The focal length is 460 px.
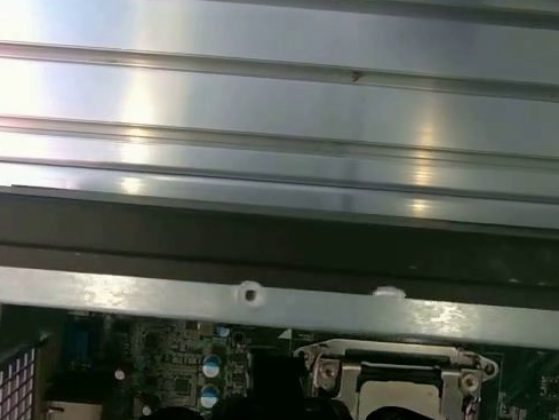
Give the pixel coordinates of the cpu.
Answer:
(405, 401)

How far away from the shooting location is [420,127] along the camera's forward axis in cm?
26.3

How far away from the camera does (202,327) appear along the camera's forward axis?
0.226 metres

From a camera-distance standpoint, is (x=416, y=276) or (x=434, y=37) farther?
(x=434, y=37)

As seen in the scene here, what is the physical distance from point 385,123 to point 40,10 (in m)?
0.196

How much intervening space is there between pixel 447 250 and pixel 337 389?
0.172 m

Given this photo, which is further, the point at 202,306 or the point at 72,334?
the point at 72,334

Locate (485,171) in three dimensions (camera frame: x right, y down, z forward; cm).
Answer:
(11.8, -2.2, 26.7)

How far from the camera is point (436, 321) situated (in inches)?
3.10

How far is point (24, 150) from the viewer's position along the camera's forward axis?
0.229 m

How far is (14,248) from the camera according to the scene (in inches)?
2.86

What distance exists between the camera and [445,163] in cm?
26.5

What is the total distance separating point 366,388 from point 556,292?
0.165 m

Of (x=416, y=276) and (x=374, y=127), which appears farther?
(x=374, y=127)

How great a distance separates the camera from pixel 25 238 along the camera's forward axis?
73 millimetres

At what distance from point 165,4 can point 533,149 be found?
0.733 feet

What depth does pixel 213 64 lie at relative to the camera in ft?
0.818

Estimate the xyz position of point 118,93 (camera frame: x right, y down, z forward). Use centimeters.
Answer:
(-8.8, -6.4, 24.1)
